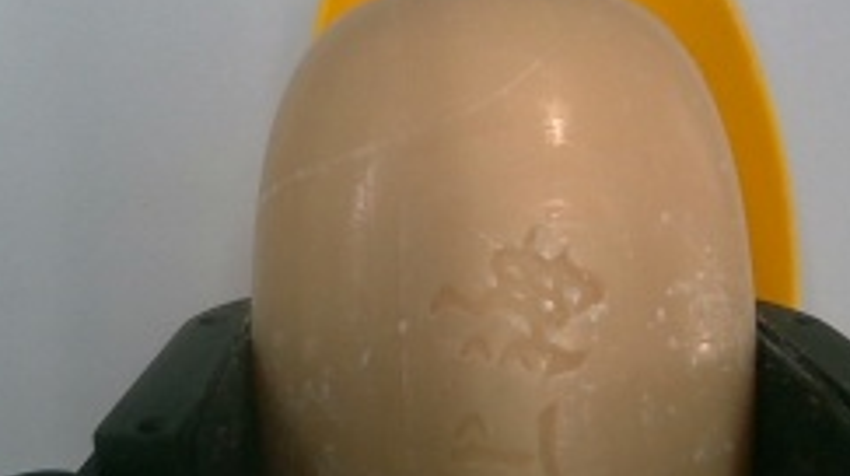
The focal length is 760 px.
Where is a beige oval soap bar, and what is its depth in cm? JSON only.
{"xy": [505, 327], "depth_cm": 6.8}
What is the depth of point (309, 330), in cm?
7.2
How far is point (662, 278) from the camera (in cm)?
7.0
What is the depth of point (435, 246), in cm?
6.8
